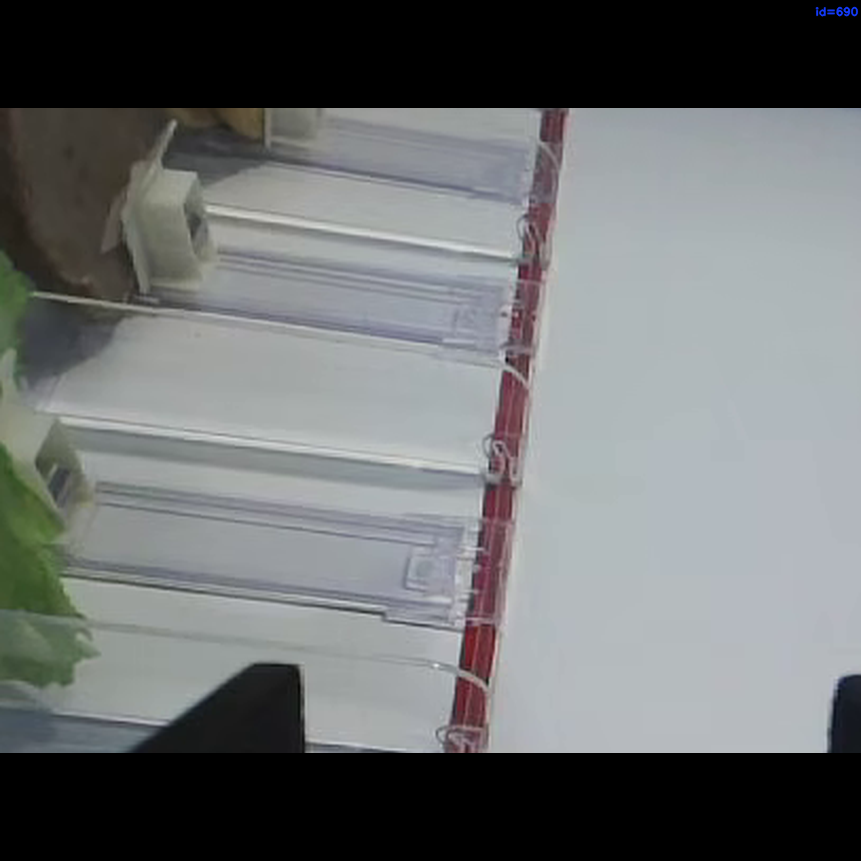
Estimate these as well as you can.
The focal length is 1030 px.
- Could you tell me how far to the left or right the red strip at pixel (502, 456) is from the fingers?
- left 1.0 inches
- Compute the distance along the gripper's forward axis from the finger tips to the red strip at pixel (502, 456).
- roughly 9.5 inches
